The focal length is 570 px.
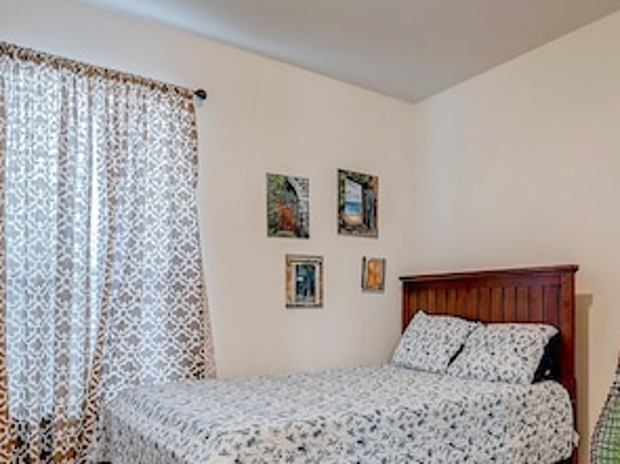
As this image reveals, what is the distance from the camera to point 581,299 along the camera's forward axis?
2.93 m

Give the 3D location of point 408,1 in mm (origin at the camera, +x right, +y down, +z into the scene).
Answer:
(518, -1133, 2967)

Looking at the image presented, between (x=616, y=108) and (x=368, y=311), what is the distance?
2004 millimetres

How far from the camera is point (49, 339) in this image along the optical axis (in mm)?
2852

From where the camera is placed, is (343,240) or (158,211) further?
(343,240)

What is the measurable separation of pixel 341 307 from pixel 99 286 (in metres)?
1.51

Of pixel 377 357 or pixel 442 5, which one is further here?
pixel 377 357

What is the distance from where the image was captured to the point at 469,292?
137 inches

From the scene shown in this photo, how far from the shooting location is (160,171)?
328cm

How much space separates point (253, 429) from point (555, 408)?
1633 mm

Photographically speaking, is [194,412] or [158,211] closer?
[194,412]

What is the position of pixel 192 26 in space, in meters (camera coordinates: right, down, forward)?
(-0.61, -1.10, 3.42)

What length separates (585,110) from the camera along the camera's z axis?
10.1ft

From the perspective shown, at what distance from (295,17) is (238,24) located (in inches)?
13.0

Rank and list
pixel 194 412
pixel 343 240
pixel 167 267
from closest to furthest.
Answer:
pixel 194 412, pixel 167 267, pixel 343 240

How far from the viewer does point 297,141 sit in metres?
3.79

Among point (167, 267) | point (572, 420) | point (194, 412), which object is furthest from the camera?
point (167, 267)

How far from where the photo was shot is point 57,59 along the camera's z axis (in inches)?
121

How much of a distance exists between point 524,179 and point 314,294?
1514mm

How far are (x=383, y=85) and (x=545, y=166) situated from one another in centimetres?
132

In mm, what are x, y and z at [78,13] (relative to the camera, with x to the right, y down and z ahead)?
(-1125, -1066, 3235)

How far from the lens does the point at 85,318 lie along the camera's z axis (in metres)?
2.96

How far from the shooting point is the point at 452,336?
3.22 metres
